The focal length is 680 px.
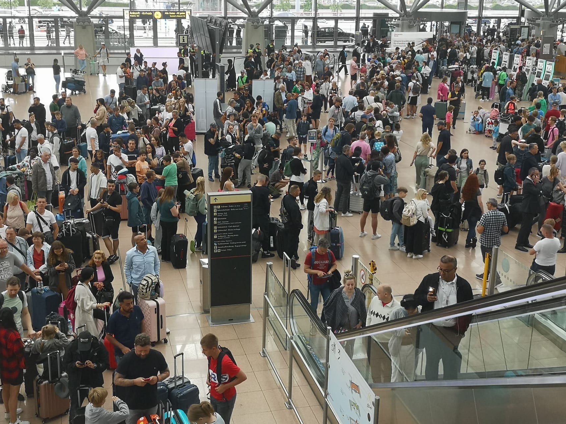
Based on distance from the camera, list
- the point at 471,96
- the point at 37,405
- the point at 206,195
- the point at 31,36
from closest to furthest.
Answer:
1. the point at 37,405
2. the point at 206,195
3. the point at 471,96
4. the point at 31,36

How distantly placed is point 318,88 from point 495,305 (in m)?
20.4

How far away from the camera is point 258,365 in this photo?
27.0ft

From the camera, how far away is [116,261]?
438 inches

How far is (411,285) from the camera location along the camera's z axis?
10.6 meters

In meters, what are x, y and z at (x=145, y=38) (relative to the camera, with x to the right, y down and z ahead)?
(-8.86, -11.20, 43.72)

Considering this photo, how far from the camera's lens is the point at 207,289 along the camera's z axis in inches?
369

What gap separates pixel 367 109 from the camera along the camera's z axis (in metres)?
17.5

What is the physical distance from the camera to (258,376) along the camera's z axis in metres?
7.97

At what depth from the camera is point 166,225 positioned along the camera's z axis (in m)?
10.9

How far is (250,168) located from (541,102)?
1008cm

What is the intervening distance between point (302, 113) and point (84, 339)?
53.4ft

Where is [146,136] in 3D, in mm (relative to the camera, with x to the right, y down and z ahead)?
(-2979, -1649, 14841)

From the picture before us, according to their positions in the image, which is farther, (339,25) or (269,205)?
(339,25)

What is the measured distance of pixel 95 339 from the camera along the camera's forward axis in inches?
266

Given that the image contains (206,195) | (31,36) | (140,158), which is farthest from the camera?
(31,36)

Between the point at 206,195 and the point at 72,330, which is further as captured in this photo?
the point at 206,195

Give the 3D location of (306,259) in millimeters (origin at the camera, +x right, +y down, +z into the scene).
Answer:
(298, 616, 8763)

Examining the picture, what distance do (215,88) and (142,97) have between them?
2645mm

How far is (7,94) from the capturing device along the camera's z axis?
2821cm

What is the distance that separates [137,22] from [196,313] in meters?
36.9

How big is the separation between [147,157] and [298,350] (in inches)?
287

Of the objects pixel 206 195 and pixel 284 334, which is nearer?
pixel 284 334
